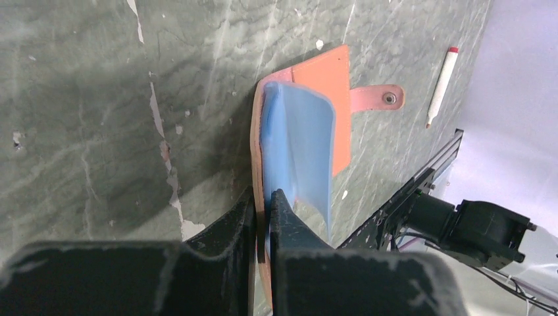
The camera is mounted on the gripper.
Order pixel (427, 161) and the light blue card @ (296, 148) by distance to the camera: which is closest? Tell me briefly.
Answer: That's the light blue card @ (296, 148).
Order pixel (314, 29) and pixel (405, 31) by distance to the camera: which is closest? Tell me briefly.
Answer: That's pixel (314, 29).
Order pixel (524, 54) and pixel (41, 220) by distance to the camera: which is closest? Tell me briefly.
Answer: That's pixel (41, 220).
Order pixel (209, 57) and pixel (453, 170) by distance to the camera: which is closest? Tell me briefly.
Answer: That's pixel (209, 57).
How far would I have to move to get from pixel (405, 31) to the light blue card @ (296, 148) in a straight line? Tell me briefly.
Answer: Somewhere around 7.6 inches.
